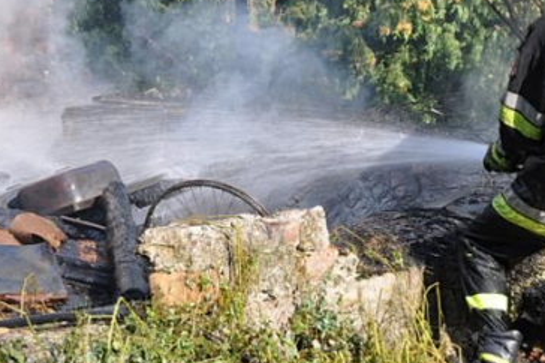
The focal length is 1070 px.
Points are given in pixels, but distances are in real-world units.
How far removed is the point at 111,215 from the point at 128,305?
80.1 inches

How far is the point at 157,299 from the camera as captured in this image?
14.6ft

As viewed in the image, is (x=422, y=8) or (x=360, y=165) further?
(x=422, y=8)

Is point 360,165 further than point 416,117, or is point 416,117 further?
point 416,117

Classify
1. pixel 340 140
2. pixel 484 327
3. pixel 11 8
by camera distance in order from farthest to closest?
1. pixel 11 8
2. pixel 340 140
3. pixel 484 327

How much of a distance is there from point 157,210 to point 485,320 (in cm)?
294

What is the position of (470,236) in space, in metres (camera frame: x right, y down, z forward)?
(0.87, 0.24, 4.73)

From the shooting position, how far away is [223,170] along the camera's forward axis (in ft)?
26.9

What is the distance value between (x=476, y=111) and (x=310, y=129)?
1959 mm

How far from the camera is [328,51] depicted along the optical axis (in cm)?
1077

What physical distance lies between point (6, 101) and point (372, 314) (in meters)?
7.97

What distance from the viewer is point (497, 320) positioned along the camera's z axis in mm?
4645

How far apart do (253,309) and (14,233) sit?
1.92m

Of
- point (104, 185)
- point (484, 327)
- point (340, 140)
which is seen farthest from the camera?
point (340, 140)

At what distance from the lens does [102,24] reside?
477 inches

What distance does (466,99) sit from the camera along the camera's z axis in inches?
415

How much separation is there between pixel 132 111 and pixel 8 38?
2.51 meters

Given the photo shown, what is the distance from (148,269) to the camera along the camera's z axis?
4602 mm

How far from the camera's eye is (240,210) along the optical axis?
22.7 feet

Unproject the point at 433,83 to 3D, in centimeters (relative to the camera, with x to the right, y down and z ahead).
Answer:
(159, -97, 1066)

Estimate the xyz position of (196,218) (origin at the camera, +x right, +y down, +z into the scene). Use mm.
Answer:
(-367, 178, 5192)

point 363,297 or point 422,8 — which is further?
point 422,8

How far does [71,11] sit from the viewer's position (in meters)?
12.1
